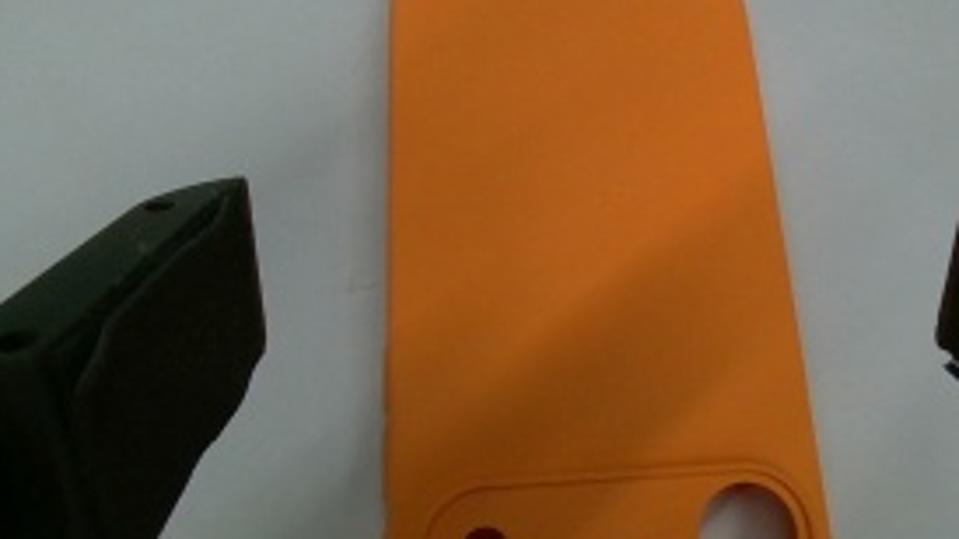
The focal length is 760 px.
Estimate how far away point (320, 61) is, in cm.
15.9
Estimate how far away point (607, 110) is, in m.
0.150
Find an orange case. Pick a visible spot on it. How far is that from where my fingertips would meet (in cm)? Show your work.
Where the fingertips would meet: at (620, 223), depth ≈ 11.2 cm
Orange case: at (593, 278), depth ≈ 13.9 cm
Ahead = object depth - fingertip depth = 13.9 - 11.2 = 2.7 cm
Right of the fingertips ≈ -0.3 cm
Down from the fingertips ≈ 1.0 cm
Distance = √(ahead² + right² + down²) = √(2.7² + (-0.3)² + 1.0²) = 2.9 cm
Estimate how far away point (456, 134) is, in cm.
14.4
